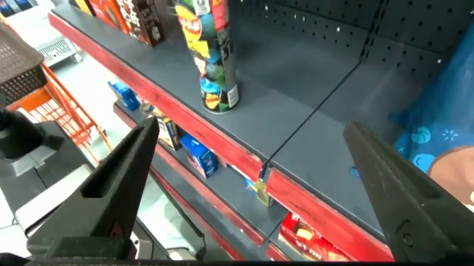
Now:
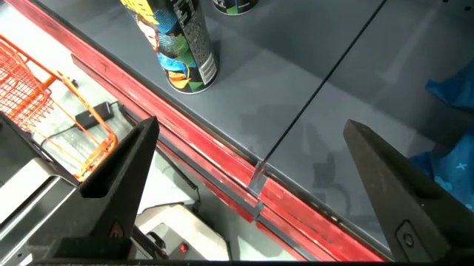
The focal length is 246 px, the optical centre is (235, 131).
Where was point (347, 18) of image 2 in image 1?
[332, 73]
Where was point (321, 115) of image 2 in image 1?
[312, 131]
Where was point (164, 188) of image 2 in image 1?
[169, 237]
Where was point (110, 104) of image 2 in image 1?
hidden
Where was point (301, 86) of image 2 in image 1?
[298, 112]
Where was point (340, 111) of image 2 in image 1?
[326, 129]
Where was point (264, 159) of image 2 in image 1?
[270, 157]
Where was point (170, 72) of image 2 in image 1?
[208, 94]
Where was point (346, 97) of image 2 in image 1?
[331, 121]
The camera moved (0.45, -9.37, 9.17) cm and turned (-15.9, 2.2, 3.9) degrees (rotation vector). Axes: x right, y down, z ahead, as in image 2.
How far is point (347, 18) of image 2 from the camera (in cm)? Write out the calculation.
Match in image 1: (332, 73)
Lens distortion: small
Corrected for the turn = (332, 73) rotated by (15.9, -2.2, -3.9) degrees = (325, -12)
Parallax in y = -12 - 18 = -30 px
Pixels from centre = -12 - 131 = -143 px
Depth = (focal length * move down - pixels from centre * move ahead) / parallax = (246 * (-9.37) - (-143) * 9.17) / (-30) = (-2305.02 - (-1311.31)) / (-30) = -993.71 / (-30) = 33.1 cm
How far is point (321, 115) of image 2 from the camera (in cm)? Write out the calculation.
Match in image 1: (312, 131)
Lens distortion: small
Corrected for the turn = (312, 131) rotated by (15.9, -2.2, -3.9) degrees = (302, 56)
Parallax in y = 56 - 115 = -59 px
Pixels from centre = 56 - 131 = -75 px
Depth = (focal length * move down - pixels from centre * move ahead) / parallax = (246 * (-9.37) - (-75) * 9.17) / (-59) = (-2305.02 - (-687.75)) / (-59) = -1617.27 / (-59) = 27.4 cm
